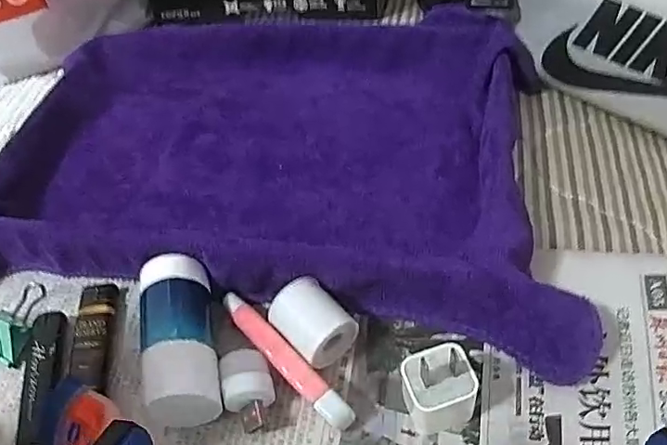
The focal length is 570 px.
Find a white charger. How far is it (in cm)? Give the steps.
Location: (439, 386)
Edges: (430, 347), (450, 432)
Size in the image = √((450 − 430)² + (432 − 347)²) = 87 px
True size ≈ 3.6 cm
Depth = focal length × true size ÷ size in the image = 570 × 3.6 ÷ 87 = 23.6 cm
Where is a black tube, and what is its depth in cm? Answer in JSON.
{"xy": [43, 379], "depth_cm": 24.4}
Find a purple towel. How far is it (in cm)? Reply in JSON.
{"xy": [275, 161], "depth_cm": 34.1}
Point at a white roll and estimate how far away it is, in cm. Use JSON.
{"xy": [311, 321], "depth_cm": 24.4}
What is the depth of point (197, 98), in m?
0.39
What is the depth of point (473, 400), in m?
0.23
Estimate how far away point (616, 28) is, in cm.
30.4
